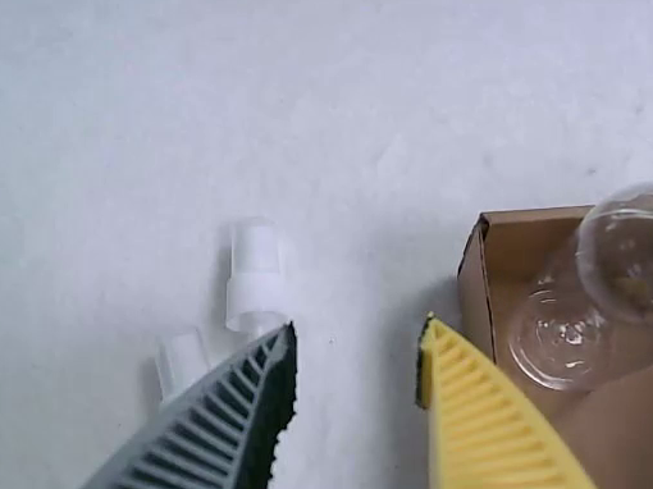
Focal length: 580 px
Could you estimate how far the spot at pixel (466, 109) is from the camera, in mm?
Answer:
The spot at pixel (466, 109) sits about 256 millimetres away.
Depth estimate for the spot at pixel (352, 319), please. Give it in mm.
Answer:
The spot at pixel (352, 319) sits about 222 millimetres away.
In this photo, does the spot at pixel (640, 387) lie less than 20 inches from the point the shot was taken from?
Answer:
Yes.
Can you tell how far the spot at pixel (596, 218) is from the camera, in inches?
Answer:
Depth: 5.6 inches.
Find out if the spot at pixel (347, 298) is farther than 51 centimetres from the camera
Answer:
No.
